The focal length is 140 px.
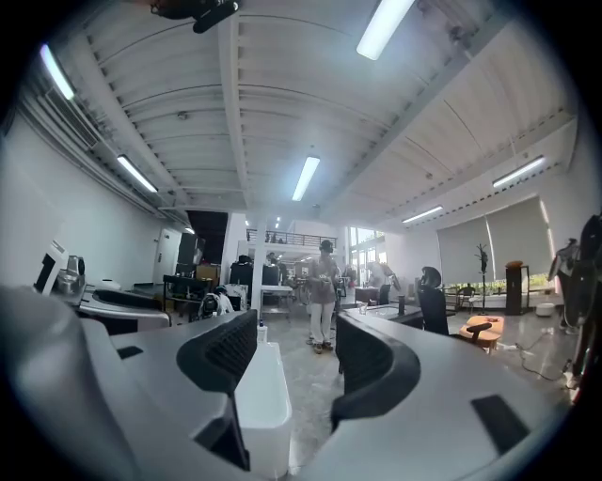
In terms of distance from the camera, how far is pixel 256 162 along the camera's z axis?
219.6 centimetres

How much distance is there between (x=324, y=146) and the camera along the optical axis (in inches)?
72.44

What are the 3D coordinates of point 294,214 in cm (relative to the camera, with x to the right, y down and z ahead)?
(-10.4, -79.2, 390.1)

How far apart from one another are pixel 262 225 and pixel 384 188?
3.036 meters

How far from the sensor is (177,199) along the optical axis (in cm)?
301.0

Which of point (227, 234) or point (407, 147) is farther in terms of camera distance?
point (227, 234)

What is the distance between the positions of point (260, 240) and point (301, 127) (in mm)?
2680

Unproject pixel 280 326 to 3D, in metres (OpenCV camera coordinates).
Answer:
(-0.376, 1.766, 2.754)

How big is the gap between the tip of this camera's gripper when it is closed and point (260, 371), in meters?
0.867

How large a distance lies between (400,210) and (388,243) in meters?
2.265

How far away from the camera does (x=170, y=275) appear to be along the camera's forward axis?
244.3 centimetres

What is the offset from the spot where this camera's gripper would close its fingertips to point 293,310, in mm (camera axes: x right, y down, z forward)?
(-115, 1728, 3447)

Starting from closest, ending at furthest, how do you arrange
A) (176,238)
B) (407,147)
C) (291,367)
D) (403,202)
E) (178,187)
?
(291,367), (407,147), (178,187), (403,202), (176,238)

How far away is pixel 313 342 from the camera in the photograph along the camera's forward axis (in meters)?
1.852

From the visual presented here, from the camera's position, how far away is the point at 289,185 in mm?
2865

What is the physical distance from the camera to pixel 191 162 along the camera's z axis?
202.5cm

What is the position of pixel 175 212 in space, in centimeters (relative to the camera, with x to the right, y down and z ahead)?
(-376.2, -93.2, 350.9)

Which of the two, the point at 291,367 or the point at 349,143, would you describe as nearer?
the point at 291,367

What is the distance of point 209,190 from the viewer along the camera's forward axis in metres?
2.941

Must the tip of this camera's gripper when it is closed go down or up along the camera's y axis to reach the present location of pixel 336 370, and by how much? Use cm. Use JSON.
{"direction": "down", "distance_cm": 140.0}

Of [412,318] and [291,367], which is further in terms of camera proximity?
[291,367]

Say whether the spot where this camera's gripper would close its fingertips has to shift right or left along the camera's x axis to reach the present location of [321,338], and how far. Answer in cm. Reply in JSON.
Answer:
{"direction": "right", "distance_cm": 33.6}

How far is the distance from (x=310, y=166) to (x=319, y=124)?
0.576 meters

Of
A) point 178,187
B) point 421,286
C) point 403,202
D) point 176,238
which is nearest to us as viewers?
point 421,286

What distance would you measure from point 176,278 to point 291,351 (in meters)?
2.747

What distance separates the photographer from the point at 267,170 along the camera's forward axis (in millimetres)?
2414

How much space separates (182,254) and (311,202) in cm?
362.5
